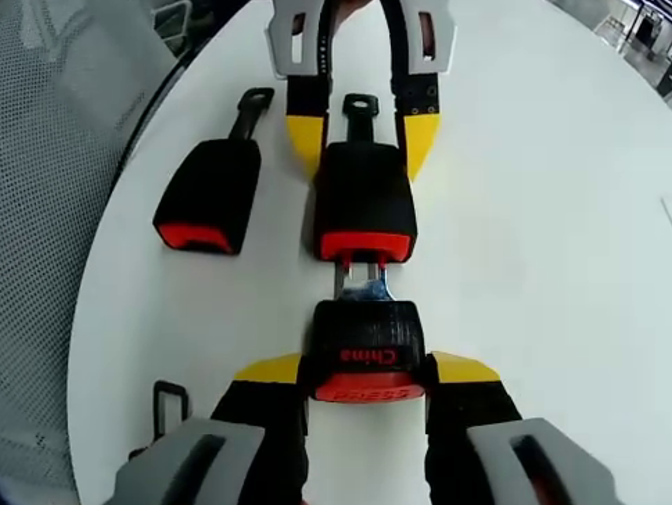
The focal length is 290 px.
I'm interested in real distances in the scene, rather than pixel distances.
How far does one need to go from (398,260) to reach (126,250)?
17.9 centimetres

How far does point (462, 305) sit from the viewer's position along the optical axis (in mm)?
157

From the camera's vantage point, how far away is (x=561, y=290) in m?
0.16

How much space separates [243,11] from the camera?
13.99 inches

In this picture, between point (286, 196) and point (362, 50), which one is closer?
point (286, 196)

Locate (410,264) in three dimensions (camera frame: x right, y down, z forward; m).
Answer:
(0.044, 0.007, 0.168)

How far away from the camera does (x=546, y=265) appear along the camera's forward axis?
0.17 m

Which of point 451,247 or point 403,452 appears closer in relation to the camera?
point 403,452

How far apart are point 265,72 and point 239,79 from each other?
2.8cm

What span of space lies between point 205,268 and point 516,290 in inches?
7.56

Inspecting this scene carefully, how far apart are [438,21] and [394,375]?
17.1 cm

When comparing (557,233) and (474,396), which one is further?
(557,233)

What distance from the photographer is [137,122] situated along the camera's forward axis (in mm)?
215

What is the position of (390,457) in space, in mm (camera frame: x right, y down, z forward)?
(25, 104, 120)

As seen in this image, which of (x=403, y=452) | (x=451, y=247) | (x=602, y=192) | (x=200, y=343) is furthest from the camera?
(x=602, y=192)

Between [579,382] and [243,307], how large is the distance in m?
0.22

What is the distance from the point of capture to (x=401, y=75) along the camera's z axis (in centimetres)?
13.2

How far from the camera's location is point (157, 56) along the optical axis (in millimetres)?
220

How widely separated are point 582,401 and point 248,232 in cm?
24.9

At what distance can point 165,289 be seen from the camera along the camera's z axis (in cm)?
15.7

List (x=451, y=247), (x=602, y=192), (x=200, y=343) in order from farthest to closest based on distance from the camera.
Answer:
(x=602, y=192) → (x=451, y=247) → (x=200, y=343)

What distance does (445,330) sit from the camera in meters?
0.15

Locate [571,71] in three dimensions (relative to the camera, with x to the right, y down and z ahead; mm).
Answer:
(400, -306, 307)
